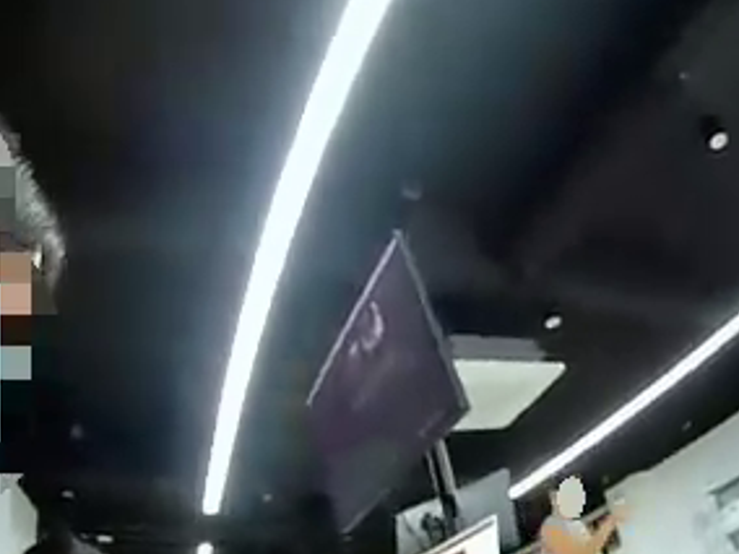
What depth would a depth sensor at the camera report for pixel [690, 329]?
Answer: I'd estimate 3.86 m.
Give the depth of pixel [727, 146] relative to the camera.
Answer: Its depth is about 2.60 m.
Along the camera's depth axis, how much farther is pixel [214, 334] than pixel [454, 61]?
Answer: That's about 1.13 m.
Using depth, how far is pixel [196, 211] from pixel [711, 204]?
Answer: Estimated: 3.00 m.
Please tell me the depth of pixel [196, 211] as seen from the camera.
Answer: Looks like 2.73 m.
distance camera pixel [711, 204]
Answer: 2.92 m or so.
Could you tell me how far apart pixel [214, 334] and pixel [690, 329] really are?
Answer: Around 3.58 m.
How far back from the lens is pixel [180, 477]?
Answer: I'd say 4.62 m.
